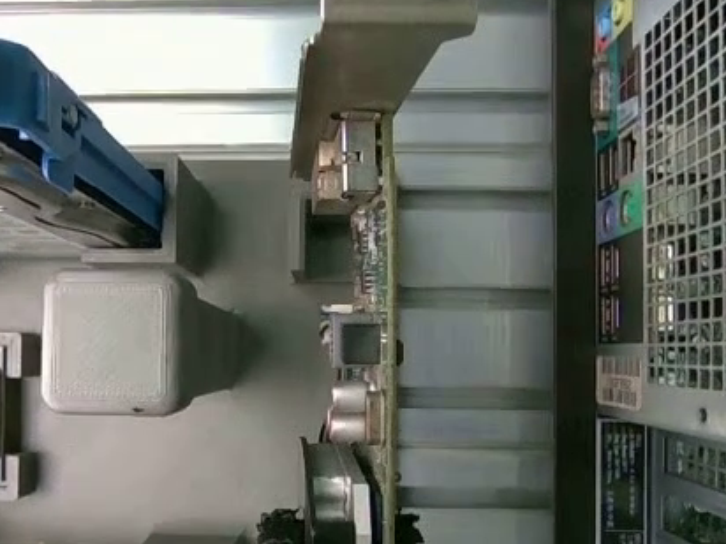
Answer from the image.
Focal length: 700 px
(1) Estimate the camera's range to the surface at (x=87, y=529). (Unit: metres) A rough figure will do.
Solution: 0.26 m.
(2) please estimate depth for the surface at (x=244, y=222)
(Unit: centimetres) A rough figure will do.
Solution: 28 cm.
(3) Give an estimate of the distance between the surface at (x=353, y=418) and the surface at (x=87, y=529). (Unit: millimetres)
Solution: 176 mm.
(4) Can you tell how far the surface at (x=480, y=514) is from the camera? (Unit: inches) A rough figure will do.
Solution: 11 in.
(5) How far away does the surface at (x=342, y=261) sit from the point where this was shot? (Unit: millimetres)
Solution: 265 mm.
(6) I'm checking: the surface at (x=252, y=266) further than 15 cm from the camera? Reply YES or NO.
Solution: YES.
